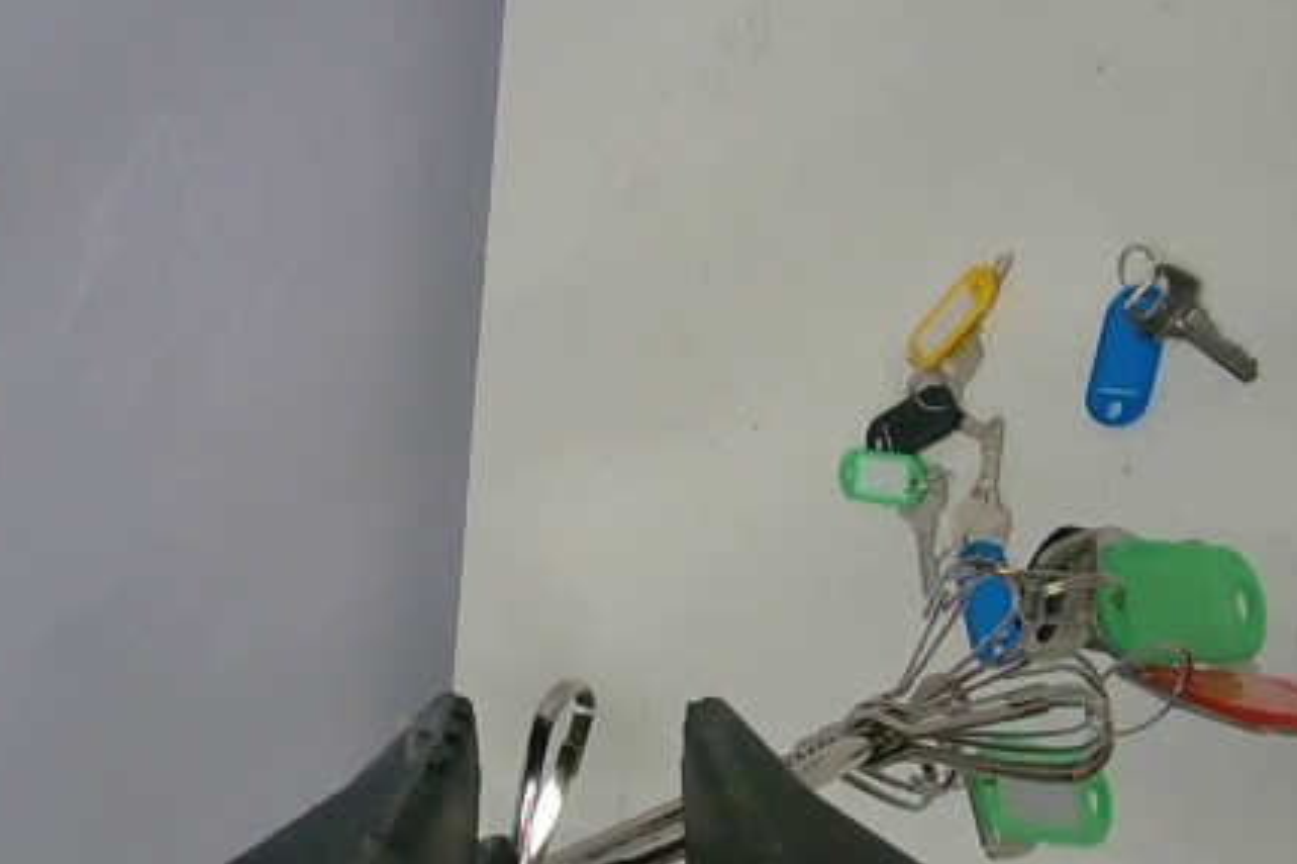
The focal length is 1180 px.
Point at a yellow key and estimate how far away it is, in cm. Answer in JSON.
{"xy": [962, 310], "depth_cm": 46.2}
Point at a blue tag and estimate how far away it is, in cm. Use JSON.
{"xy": [1122, 377], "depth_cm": 40.3}
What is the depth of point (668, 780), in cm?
61.1
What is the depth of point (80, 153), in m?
0.710
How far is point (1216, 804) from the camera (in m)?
0.373
